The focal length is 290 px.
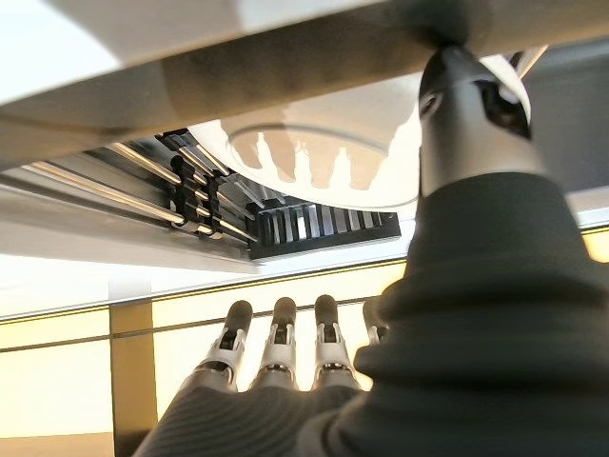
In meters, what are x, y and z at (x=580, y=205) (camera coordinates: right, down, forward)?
(0.344, -0.036, 0.363)

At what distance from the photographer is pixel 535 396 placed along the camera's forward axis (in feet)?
0.135

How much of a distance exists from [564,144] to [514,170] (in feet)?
1.395

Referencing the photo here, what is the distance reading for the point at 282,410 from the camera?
2.70 inches

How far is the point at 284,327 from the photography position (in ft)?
0.393

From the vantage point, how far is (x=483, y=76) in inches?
2.64

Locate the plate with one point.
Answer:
[314, 143]

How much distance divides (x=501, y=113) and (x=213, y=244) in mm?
286

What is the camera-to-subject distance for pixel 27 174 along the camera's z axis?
5.33 inches

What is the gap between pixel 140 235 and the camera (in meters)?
0.203

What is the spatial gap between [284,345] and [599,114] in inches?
19.08

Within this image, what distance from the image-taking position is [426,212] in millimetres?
63

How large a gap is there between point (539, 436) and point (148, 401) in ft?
2.175

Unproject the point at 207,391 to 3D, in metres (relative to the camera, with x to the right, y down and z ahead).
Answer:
(-0.025, 0.042, 0.077)

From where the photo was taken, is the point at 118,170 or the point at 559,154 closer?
the point at 118,170

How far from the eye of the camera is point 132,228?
198 mm

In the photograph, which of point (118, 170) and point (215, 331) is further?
point (215, 331)

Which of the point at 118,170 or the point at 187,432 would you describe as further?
the point at 118,170
